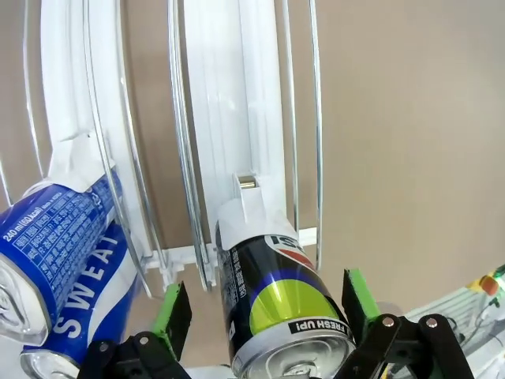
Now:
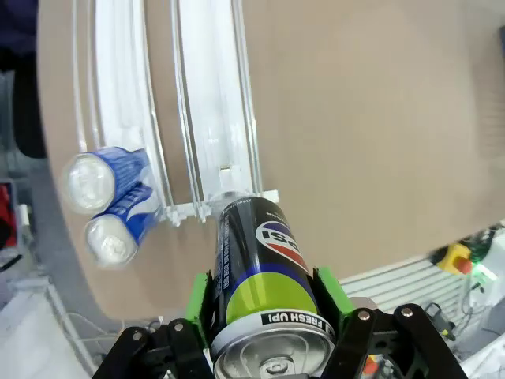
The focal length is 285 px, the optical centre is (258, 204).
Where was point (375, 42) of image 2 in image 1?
[462, 26]
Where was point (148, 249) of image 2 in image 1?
hidden
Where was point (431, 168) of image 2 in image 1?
[494, 193]
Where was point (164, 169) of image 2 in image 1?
[147, 197]
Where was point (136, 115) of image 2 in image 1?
[99, 108]
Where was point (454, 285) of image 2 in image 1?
[468, 300]
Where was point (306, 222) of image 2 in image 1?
[352, 266]
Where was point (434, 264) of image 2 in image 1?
hidden
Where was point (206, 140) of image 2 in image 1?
[217, 153]
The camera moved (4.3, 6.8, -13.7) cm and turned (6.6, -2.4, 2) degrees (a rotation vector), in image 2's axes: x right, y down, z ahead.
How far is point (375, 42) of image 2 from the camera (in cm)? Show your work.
Match in image 1: (462, 26)
Lens distortion: too large to triangulate
Estimated depth ≈ 34.7 cm
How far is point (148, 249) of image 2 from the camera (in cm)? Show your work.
Match in image 1: hidden, so can't triangulate
Estimated depth ≈ 38.4 cm
